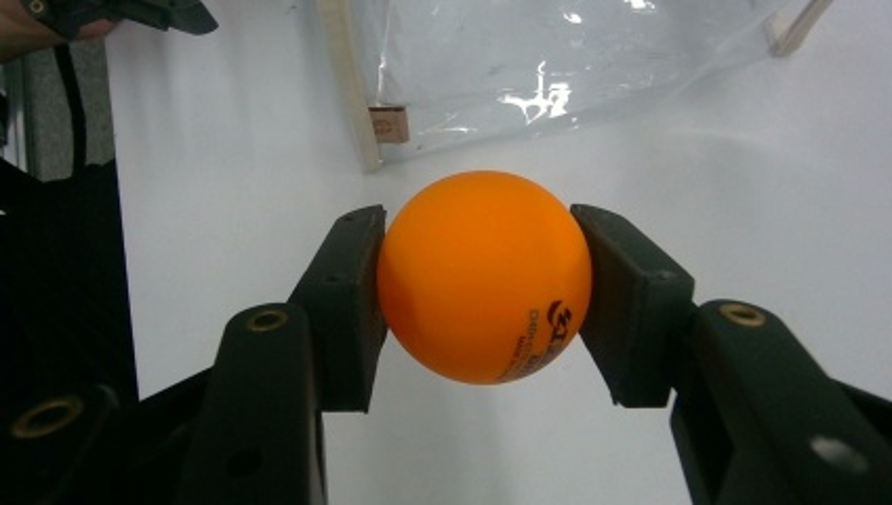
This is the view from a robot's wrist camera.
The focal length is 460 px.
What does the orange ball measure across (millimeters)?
About 43 millimeters

